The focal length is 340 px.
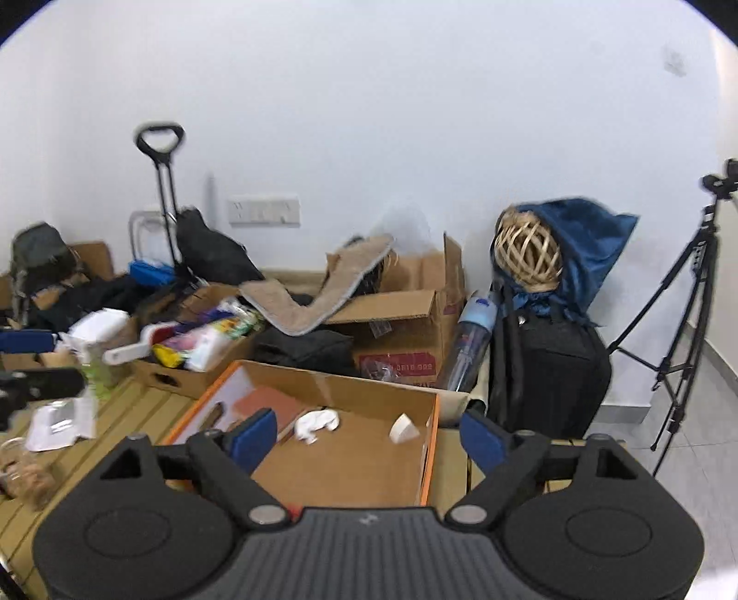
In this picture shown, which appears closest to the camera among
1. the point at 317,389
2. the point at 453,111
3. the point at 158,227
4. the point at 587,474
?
the point at 587,474

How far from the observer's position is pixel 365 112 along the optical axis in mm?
788

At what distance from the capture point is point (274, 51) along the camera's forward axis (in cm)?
72.0

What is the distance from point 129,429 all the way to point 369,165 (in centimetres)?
84.6

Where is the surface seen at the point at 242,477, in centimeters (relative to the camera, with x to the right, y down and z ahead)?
(-2.9, 3.2, 6.8)

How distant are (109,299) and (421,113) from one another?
3.443 ft

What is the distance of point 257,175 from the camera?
3.057 feet

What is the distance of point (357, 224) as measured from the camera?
0.955 m

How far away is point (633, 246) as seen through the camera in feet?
2.596

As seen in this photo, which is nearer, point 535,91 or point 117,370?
point 117,370

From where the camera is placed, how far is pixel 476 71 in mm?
671

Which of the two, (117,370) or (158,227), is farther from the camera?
(158,227)

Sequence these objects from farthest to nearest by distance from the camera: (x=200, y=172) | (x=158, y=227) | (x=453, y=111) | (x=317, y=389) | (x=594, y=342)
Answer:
(x=158, y=227) > (x=200, y=172) > (x=453, y=111) > (x=594, y=342) > (x=317, y=389)

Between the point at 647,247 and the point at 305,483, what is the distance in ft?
3.636

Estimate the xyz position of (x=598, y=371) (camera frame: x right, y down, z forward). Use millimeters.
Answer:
(481, 80, 604)

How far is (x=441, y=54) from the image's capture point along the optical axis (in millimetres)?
666

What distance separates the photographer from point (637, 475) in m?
0.060

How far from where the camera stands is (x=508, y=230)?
2.515ft

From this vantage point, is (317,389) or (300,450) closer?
(300,450)

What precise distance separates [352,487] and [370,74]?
949mm

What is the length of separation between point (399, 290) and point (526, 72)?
2.313ft

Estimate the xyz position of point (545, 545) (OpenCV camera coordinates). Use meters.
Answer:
(0.029, 0.036, 0.044)

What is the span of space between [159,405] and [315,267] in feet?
2.158
